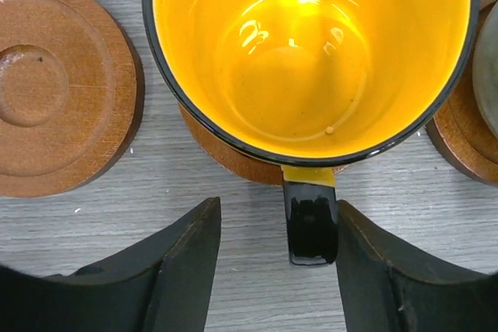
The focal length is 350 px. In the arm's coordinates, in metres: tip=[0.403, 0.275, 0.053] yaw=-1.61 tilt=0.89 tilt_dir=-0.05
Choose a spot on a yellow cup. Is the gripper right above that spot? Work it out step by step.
Yellow cup: at (312, 56)
Spot straight below the gripper: (275, 207)
Error right in the picture ≈ 0.018 m
Error up in the picture ≈ 0.071 m
Picture right, in the arm's axes = (cos(yaw), sin(yaw)) = (cos(-1.61), sin(-1.61)) = (-0.039, -0.999)
Picture up, in the arm's axes = (-sin(yaw), cos(yaw)) = (0.999, -0.039)
Move = error right * picture right + error up * picture up = 0.018 * (-0.039, -0.999) + 0.071 * (0.999, -0.039) = (0.070, -0.021) m
Goal = tip + move = (0.403, 0.275) + (0.070, -0.021) = (0.473, 0.254) m
Length of the move = sqrt(0.070^2 + (-0.021)^2) = 0.073 m
Lined up (within 0.02 m)? 0.073 >= 0.02, so no
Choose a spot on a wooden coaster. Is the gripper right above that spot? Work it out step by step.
Wooden coaster: at (72, 78)
Spot straight below the gripper: (275, 207)
Error right in the picture ≈ -0.099 m
Error up in the picture ≈ 0.061 m
Picture right, in the arm's axes = (cos(yaw), sin(yaw)) = (cos(-1.61), sin(-1.61)) = (-0.039, -0.999)
Picture up, in the arm's axes = (-sin(yaw), cos(yaw)) = (0.999, -0.039)
Move = error right * picture right + error up * picture up = -0.099 * (-0.039, -0.999) + 0.061 * (0.999, -0.039) = (0.065, 0.097) m
Goal = tip + move = (0.403, 0.275) + (0.065, 0.097) = (0.468, 0.372) m
Length of the move = sqrt(0.065^2 + 0.097^2) = 0.117 m
Lined up (within 0.02 m)? 0.117 >= 0.02, so no
